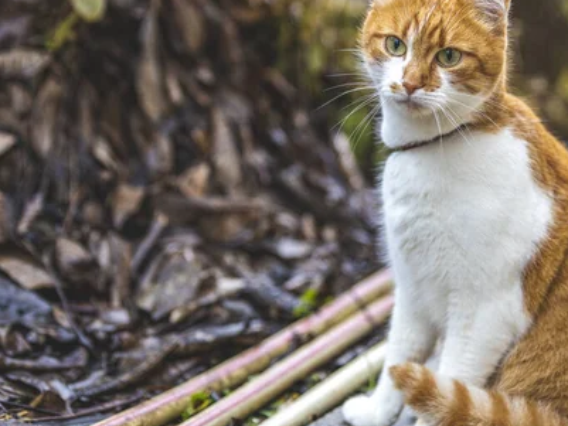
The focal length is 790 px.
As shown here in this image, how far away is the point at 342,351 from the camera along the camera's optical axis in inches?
105

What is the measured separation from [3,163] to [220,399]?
127 centimetres

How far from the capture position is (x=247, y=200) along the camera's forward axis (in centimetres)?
325

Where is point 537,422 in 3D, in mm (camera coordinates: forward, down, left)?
(1831, 499, -603)

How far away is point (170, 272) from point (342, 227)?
0.95 meters

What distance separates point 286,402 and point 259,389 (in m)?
0.11

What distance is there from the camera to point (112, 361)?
2.43 m

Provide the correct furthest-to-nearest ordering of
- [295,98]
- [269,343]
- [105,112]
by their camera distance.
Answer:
[295,98] → [105,112] → [269,343]

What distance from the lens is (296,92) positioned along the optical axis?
3.90m

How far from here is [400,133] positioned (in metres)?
2.07

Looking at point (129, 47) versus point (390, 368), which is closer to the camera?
point (390, 368)

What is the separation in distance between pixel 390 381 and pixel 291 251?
1138 mm

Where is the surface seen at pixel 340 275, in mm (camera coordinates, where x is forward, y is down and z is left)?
(3144, 250, -228)

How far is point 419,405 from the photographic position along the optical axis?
1.84 m

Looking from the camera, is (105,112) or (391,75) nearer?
(391,75)

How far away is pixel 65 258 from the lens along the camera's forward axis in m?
2.74

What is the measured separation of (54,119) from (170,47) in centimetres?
64

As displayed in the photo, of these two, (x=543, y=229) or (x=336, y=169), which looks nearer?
(x=543, y=229)

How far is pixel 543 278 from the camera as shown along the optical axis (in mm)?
1938

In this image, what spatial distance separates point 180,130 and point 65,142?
505 mm

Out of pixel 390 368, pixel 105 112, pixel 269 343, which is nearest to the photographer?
pixel 390 368

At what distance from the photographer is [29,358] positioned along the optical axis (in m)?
2.32

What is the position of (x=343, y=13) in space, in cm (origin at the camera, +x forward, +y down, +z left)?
(433, -110, -33)
